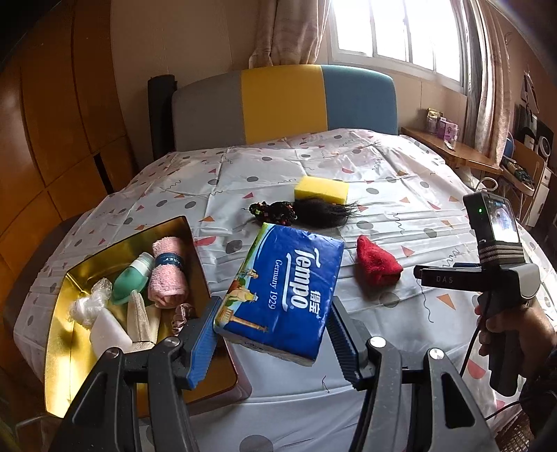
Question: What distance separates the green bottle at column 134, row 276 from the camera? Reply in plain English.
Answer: The distance between the lens and the green bottle at column 134, row 276 is 248 mm.

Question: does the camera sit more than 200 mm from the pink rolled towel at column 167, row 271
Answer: Yes

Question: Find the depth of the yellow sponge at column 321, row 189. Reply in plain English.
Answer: The distance between the camera and the yellow sponge at column 321, row 189 comes out to 398 mm.

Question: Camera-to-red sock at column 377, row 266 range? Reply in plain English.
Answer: The red sock at column 377, row 266 has a depth from the camera of 251 mm.

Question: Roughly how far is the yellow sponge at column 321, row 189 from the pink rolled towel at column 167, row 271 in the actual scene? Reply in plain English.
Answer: Measured in 3D, the distance from the yellow sponge at column 321, row 189 to the pink rolled towel at column 167, row 271 is 308 mm.

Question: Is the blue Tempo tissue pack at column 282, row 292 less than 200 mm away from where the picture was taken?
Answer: Yes

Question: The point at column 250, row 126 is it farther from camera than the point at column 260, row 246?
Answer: Yes

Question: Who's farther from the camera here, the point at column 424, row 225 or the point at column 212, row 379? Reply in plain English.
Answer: Of the pair the point at column 424, row 225 and the point at column 212, row 379, the one farther out is the point at column 424, row 225.

